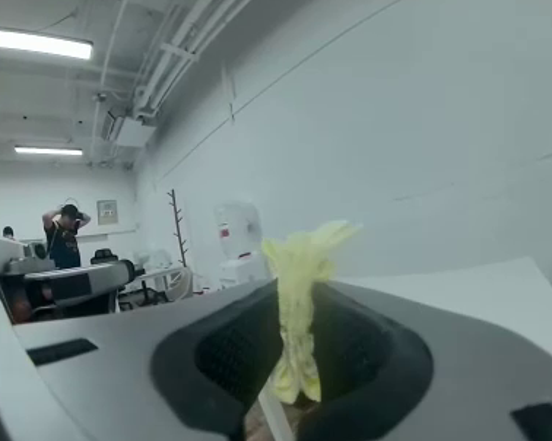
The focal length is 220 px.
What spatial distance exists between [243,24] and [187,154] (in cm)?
166.8

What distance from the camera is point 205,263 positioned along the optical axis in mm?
2629

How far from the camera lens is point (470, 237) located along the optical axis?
79.9cm

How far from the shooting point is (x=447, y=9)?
57.4 cm

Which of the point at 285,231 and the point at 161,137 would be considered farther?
the point at 161,137

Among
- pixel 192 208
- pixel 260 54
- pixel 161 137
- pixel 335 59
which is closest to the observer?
pixel 335 59

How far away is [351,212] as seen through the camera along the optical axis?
4.023ft

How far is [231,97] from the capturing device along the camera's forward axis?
1.868 metres

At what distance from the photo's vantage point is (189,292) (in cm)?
189.3

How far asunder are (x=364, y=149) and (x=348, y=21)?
0.868 m

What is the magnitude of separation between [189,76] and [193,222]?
195.7 cm

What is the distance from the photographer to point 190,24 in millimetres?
1283

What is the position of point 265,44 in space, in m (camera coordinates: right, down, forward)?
(-0.133, -1.471, 1.489)

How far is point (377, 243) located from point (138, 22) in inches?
132.02

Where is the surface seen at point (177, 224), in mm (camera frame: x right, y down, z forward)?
(-1182, 73, 2616)

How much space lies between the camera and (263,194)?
1.732m

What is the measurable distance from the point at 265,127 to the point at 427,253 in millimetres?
1398

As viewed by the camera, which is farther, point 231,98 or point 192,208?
point 192,208

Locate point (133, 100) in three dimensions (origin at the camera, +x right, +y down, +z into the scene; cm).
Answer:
(-201.6, -152.9, 248.5)

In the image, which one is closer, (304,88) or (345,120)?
(345,120)

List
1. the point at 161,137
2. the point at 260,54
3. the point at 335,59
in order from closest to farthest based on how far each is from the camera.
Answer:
the point at 335,59 → the point at 260,54 → the point at 161,137

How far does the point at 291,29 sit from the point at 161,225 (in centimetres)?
349.6

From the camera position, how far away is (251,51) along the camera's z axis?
1.610 meters
